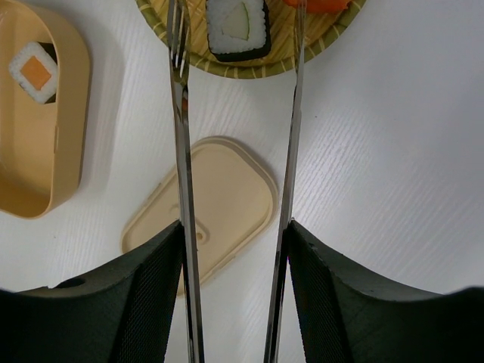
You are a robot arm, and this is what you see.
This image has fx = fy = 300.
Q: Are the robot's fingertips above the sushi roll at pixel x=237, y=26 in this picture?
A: no
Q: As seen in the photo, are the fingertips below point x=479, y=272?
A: no
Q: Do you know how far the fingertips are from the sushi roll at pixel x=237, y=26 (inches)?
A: 5.3 inches
